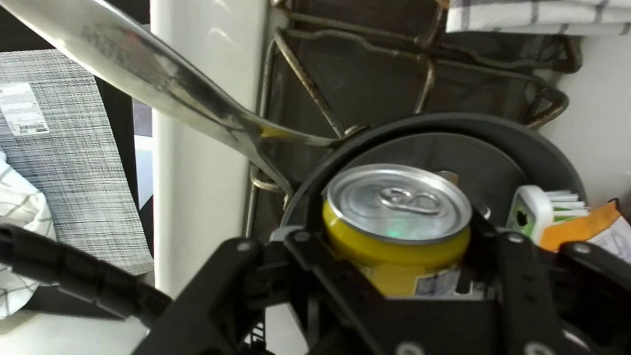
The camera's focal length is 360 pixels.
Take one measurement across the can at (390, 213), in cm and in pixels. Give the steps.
Physical size ≈ 5.5 cm
Opposite edges: (344, 171), (449, 267)
Size in the image = √((449 − 344)² + (267 − 171)²) = 142 px
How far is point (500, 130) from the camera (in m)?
0.211
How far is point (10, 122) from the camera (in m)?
0.434
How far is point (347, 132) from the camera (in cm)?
24.4
